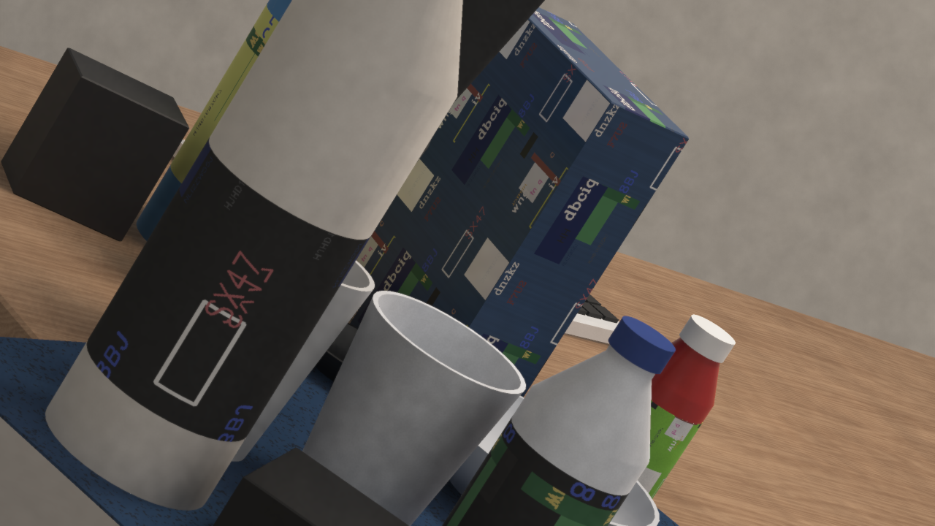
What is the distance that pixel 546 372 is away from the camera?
7.093 ft

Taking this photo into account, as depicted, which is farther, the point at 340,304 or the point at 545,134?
the point at 545,134

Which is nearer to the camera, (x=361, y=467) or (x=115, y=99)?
(x=361, y=467)

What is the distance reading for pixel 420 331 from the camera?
1.718 meters

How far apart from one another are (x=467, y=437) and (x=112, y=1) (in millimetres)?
3059

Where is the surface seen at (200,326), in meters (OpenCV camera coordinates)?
(-0.122, 0.029, 1.544)

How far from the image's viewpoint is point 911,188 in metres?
4.310

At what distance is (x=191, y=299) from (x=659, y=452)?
1.544 ft

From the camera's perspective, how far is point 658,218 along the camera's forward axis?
14.501 feet

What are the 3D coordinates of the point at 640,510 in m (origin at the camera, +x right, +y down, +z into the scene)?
(0.096, 0.137, 1.874)

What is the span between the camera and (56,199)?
1881 millimetres

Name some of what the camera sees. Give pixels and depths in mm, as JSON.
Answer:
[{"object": "box", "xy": [94, 145], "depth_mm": 1873}, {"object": "cup", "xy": [410, 403], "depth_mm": 1645}]

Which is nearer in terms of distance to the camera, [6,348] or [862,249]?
[6,348]

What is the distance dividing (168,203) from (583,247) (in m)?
0.239

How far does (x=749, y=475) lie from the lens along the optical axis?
221.3cm

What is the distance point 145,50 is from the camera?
182.57 inches

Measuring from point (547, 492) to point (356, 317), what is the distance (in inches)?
16.31

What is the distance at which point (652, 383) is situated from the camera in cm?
193.3
